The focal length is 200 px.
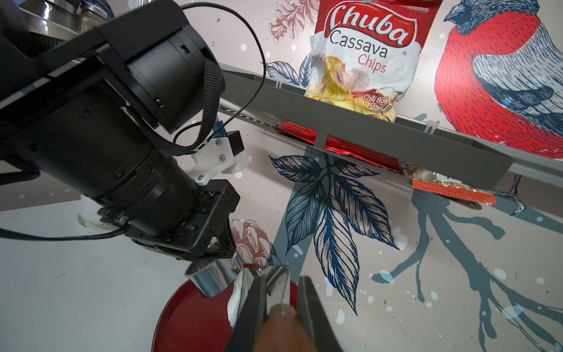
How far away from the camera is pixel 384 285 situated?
16.43 inches

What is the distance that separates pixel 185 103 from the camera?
14.5 centimetres

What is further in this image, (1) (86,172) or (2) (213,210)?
(2) (213,210)

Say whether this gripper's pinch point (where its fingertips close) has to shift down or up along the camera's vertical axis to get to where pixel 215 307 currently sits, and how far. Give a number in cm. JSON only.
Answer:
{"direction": "down", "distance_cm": 18.5}

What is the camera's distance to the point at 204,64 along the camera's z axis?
0.14 m

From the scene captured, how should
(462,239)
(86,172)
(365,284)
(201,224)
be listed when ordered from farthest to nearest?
(365,284)
(462,239)
(201,224)
(86,172)

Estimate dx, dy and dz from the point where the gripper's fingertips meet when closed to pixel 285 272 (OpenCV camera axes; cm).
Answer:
(0.1, -0.2, 1.0)

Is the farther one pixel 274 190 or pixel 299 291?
pixel 274 190

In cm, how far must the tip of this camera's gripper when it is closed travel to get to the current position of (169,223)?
11.5

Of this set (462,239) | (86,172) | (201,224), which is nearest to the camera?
(86,172)

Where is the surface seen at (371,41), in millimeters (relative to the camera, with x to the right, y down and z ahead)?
(128, -177, 284)

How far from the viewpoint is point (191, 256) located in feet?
0.53

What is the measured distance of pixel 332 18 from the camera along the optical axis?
11.95 inches

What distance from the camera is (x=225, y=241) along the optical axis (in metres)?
0.23

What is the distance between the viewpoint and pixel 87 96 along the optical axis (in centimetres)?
11.4

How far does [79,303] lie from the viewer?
0.995 ft

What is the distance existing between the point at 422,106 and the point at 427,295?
0.35m

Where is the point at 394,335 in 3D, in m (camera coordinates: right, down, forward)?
(0.231, 0.311, 0.407)

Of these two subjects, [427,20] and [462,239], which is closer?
[427,20]

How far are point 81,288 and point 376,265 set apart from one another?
1.774 ft

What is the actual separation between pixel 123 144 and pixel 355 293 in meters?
0.48

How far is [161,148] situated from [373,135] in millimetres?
224

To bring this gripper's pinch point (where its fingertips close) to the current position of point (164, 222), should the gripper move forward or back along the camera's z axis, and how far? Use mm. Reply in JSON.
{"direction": "forward", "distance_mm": 63}

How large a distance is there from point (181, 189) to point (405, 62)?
32.4 cm

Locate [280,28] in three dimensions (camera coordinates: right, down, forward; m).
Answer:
(-0.005, -0.312, 0.454)

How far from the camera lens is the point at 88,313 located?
0.966 feet

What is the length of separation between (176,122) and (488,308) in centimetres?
57.2
